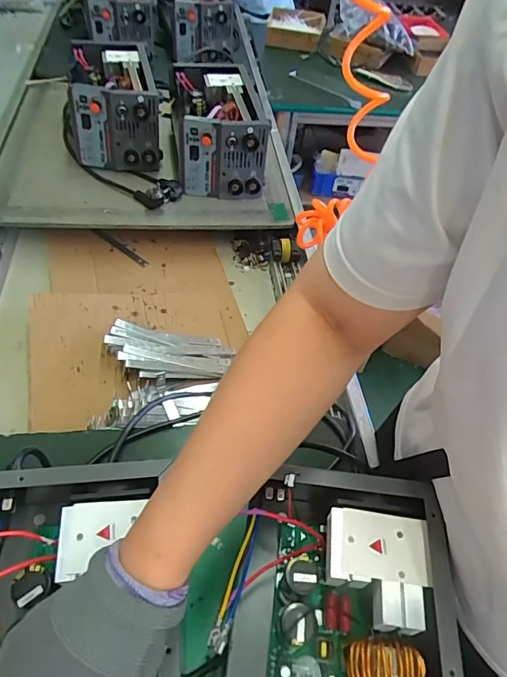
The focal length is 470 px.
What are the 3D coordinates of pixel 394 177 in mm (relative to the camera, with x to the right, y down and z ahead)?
(77, -88, 257)

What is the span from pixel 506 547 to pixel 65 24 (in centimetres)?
159.5

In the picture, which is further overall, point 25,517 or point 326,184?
point 326,184

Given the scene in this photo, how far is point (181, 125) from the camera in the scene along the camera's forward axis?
2.872 feet

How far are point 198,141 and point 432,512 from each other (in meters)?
0.727

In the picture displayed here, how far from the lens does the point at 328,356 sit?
1.115 feet

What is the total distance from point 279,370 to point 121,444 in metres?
0.330

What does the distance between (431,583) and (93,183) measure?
0.876m

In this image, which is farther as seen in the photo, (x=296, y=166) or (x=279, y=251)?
(x=296, y=166)

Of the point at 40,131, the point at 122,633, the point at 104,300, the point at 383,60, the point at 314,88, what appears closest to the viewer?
the point at 122,633

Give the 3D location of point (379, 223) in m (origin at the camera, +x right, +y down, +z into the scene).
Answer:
(0.073, -0.066, 0.269)

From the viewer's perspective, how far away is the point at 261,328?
13.46 inches

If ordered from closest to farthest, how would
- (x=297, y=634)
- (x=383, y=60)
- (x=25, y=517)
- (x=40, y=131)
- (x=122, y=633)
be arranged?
1. (x=122, y=633)
2. (x=297, y=634)
3. (x=25, y=517)
4. (x=40, y=131)
5. (x=383, y=60)

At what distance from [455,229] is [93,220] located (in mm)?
765

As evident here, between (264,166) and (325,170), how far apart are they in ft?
2.380

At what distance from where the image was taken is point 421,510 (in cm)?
40.1

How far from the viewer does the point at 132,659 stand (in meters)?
0.248

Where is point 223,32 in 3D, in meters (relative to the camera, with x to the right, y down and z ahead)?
(-0.083, -0.848, 1.302)

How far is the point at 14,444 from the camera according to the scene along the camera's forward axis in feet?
1.867

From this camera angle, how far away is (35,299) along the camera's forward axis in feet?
2.534

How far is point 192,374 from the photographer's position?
739 millimetres

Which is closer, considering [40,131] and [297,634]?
[297,634]

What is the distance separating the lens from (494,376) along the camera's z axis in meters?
0.254
